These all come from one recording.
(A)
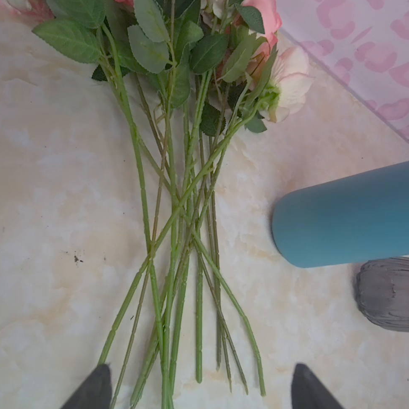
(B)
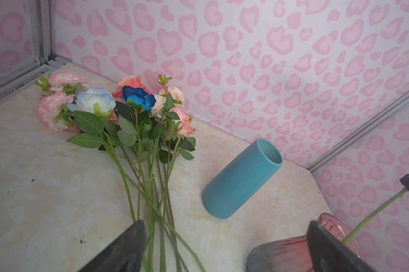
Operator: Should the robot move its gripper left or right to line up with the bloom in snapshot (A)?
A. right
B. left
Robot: A.
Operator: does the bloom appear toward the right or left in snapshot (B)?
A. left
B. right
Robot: A.
